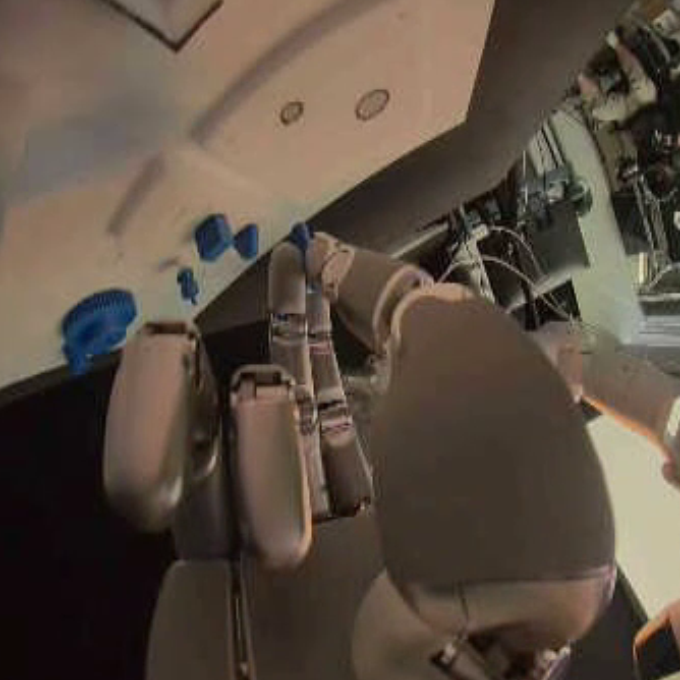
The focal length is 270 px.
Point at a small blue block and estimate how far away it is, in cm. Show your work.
Pixel: (212, 237)
Edges: (206, 218), (219, 257)
Size in pixels = √((219 − 206)² + (257 − 218)²) = 41 px
Physical size ≈ 2.3 cm
Depth = focal length × physical size / size in pixels = 270 × 2.3 / 41 = 15.1 cm
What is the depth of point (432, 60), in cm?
12.4
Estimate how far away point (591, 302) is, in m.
2.389
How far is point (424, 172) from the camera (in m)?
0.296
